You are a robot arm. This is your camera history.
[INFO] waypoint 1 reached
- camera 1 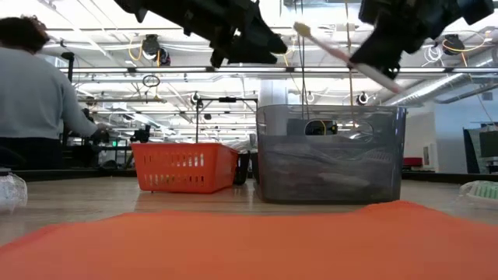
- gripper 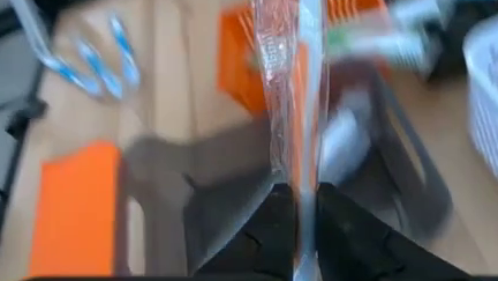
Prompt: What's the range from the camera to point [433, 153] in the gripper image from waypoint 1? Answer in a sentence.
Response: The distance between the lens and point [433, 153] in the gripper image from waypoint 1 is 10.8 in.

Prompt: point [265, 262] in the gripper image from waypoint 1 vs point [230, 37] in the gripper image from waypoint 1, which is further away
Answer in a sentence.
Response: In terms of distance to the camera, between point [265, 262] in the gripper image from waypoint 1 and point [230, 37] in the gripper image from waypoint 1 the larger belongs to point [230, 37] in the gripper image from waypoint 1.

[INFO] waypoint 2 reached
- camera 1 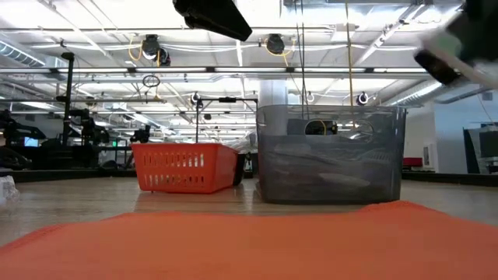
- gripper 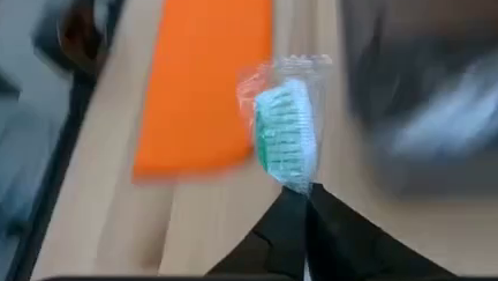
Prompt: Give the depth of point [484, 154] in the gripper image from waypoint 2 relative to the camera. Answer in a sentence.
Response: From the lens, point [484, 154] in the gripper image from waypoint 2 is about 8.0 in away.

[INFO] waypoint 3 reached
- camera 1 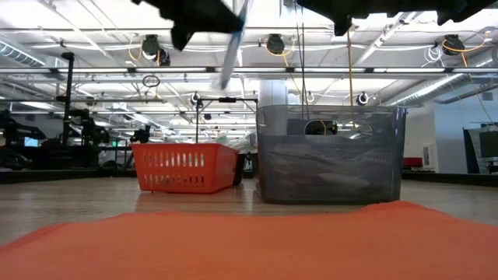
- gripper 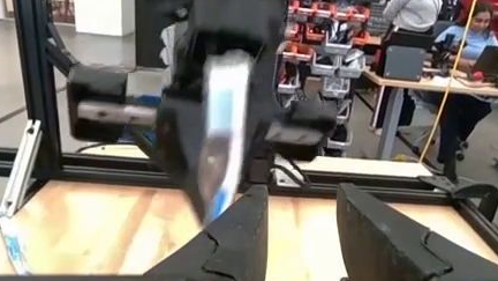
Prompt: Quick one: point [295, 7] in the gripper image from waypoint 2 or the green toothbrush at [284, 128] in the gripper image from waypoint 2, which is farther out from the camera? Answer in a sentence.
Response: Comparing point [295, 7] in the gripper image from waypoint 2 and the green toothbrush at [284, 128] in the gripper image from waypoint 2, the more distant object is point [295, 7] in the gripper image from waypoint 2.

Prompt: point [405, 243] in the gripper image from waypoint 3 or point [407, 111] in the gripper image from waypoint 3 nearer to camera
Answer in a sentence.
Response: Of point [405, 243] in the gripper image from waypoint 3 and point [407, 111] in the gripper image from waypoint 3, the shallower in depth is point [405, 243] in the gripper image from waypoint 3.

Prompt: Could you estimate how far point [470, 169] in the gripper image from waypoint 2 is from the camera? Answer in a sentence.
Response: The image puts point [470, 169] in the gripper image from waypoint 2 at a depth of 8.0 in.

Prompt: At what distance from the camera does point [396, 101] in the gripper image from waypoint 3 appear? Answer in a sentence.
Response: The z-distance from the camera to point [396, 101] in the gripper image from waypoint 3 is 97.7 in.

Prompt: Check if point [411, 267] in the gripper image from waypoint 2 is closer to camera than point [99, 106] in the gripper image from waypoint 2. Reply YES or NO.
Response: YES

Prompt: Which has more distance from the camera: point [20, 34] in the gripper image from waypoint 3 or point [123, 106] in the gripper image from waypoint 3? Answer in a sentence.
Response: Between point [123, 106] in the gripper image from waypoint 3 and point [20, 34] in the gripper image from waypoint 3, the object deeper in the scene is point [20, 34] in the gripper image from waypoint 3.

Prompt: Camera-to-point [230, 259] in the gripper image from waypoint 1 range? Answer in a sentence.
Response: The scene depth at point [230, 259] in the gripper image from waypoint 1 is 2.5 in.

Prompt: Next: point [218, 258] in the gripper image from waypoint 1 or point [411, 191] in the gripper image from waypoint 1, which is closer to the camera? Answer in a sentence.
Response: Looking at point [218, 258] in the gripper image from waypoint 1 and point [411, 191] in the gripper image from waypoint 1, what sits nearer the lens is point [218, 258] in the gripper image from waypoint 1.

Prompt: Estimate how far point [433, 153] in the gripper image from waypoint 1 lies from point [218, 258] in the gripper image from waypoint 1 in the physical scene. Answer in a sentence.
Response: Point [218, 258] in the gripper image from waypoint 1 and point [433, 153] in the gripper image from waypoint 1 sit about 10.1 in from each other.

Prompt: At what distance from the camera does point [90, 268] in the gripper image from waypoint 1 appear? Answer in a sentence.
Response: As far as I can tell, point [90, 268] in the gripper image from waypoint 1 is 13.0 in from the camera.

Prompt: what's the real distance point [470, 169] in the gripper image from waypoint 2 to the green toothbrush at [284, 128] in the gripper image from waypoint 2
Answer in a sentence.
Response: The distance from point [470, 169] in the gripper image from waypoint 2 to the green toothbrush at [284, 128] in the gripper image from waypoint 2 is 6.0 in.

